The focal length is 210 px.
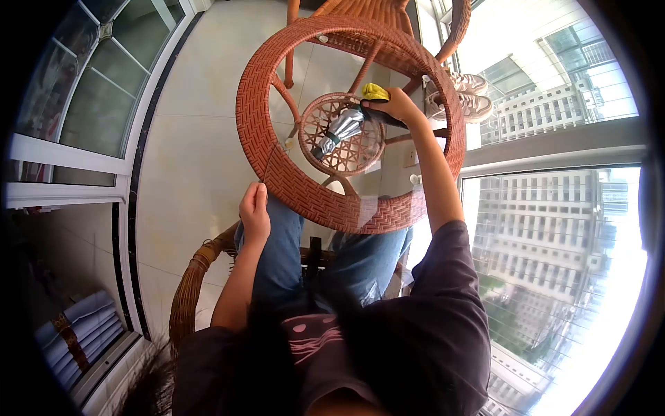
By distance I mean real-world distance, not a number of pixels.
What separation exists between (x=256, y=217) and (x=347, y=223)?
0.564ft

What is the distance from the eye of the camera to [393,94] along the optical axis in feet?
1.212

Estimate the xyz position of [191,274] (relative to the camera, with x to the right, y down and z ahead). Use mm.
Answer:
(-264, 135, 325)

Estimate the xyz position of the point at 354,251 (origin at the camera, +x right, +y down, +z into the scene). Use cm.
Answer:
(5.6, 11.6, 50.3)

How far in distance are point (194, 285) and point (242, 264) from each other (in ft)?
0.370

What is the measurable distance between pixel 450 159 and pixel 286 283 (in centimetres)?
48.3

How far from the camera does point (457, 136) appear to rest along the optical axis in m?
0.452

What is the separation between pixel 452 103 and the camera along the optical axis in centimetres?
44.7

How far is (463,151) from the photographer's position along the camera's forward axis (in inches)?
18.01

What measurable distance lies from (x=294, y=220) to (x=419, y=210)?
0.270 metres

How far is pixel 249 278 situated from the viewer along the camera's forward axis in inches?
13.22

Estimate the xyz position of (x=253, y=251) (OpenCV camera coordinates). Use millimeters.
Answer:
(-135, 84, 351)

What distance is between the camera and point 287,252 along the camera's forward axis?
1.438 feet

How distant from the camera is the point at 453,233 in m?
0.264

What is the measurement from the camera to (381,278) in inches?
18.22

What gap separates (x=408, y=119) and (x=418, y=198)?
0.567 ft

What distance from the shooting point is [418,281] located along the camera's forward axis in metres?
0.280
